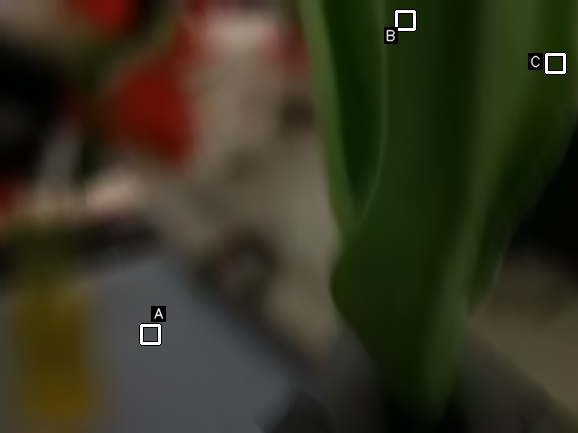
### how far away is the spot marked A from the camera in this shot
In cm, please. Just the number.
63.3

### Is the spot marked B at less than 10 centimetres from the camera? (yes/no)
Yes

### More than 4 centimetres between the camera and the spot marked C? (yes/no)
Yes

